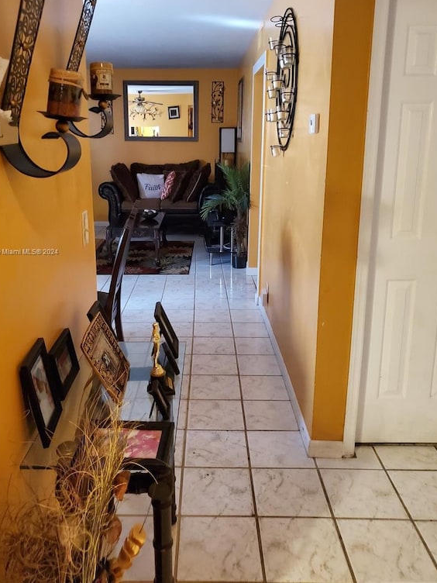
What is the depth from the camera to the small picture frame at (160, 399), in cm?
153.9
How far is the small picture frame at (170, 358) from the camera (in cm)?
182.8
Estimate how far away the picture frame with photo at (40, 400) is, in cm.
123.2
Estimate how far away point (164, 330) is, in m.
1.983
